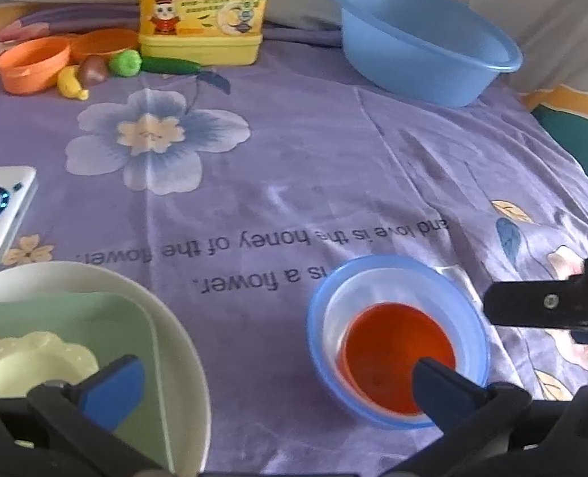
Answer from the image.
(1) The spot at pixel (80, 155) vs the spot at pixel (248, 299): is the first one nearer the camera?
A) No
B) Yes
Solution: A) No
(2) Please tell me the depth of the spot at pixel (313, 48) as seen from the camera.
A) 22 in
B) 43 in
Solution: A) 22 in
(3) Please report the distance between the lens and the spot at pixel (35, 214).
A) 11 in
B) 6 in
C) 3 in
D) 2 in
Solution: A) 11 in
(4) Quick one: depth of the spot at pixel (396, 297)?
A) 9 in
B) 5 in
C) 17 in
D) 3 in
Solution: A) 9 in
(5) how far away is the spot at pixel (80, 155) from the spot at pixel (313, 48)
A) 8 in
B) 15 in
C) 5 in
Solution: B) 15 in
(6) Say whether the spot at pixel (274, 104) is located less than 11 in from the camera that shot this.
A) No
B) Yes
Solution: A) No
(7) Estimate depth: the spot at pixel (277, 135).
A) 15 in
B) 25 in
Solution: A) 15 in
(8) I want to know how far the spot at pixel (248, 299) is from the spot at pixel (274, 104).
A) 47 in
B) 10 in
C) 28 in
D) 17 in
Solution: B) 10 in
